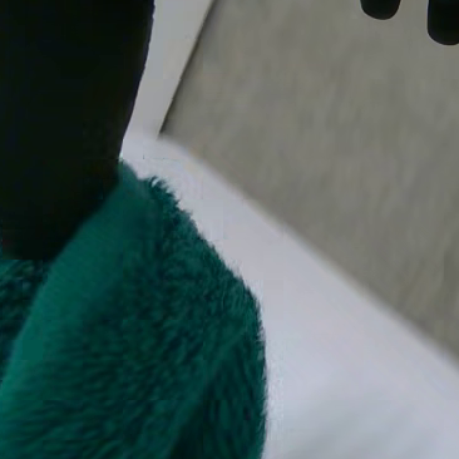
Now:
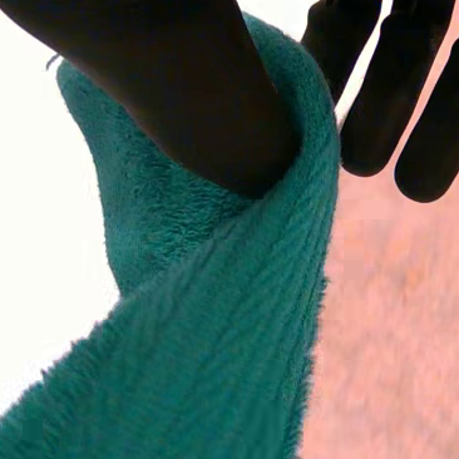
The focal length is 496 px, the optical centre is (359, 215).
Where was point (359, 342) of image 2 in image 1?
[348, 46]
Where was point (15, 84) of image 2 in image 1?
out of view
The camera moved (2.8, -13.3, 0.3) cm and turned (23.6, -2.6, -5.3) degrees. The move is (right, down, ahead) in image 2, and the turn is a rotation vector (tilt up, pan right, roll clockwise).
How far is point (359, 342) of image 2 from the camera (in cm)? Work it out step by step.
Match in image 1: (348, 46)
Lens distortion: small
Without the rotation = (348, 46) rotated by (-23.6, 2.6, 5.3) degrees = (376, 257)
Disparity in y = 257 - 342 = -85 px
Pixels from centre = 257 - 215 = 42 px
Depth = (focal length * move down - pixels from centre * move ahead) / disparity = (496 * (-13.3) - 42 * 0.3) / (-85) = (-6596.8 - 12.6) / (-85) = -6609.4 / (-85) = 77.8 cm
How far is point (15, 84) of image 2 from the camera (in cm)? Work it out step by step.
Match in image 1: out of view, so can't triangulate
Depth ≈ 86.6 cm
